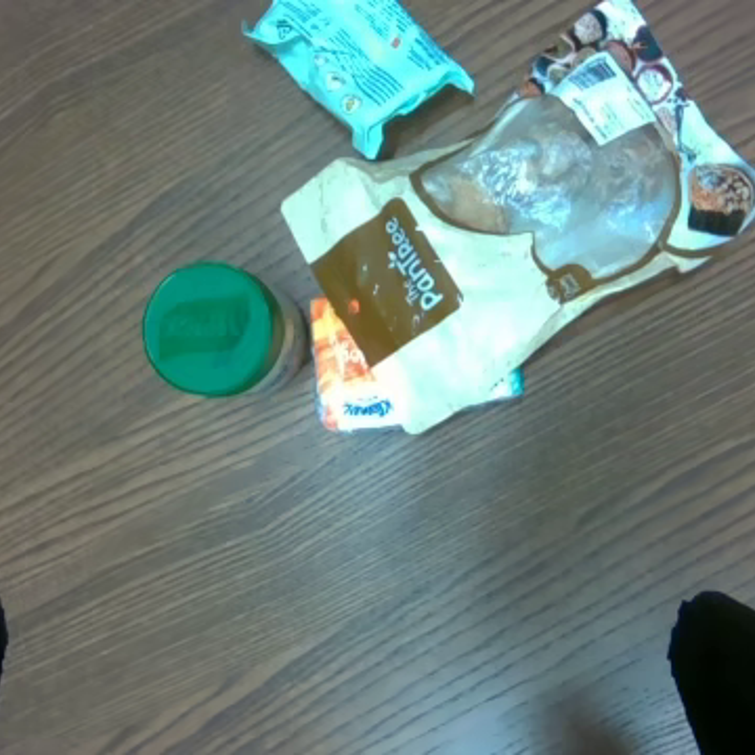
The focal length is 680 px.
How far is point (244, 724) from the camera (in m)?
0.406
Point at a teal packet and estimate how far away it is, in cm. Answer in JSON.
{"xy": [353, 49], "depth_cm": 38.0}
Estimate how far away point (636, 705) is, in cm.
37.6
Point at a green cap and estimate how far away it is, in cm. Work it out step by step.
Pixel: (214, 313)
Edge pixels: (143, 329), (282, 329)
Apparent size = 282 - 143 = 139 px
Real size ≈ 6.8 cm
Distance from the camera = focal length · real size / apparent size = 680 · 6.8 / 139 = 33.3 cm
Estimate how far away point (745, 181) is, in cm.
35.4
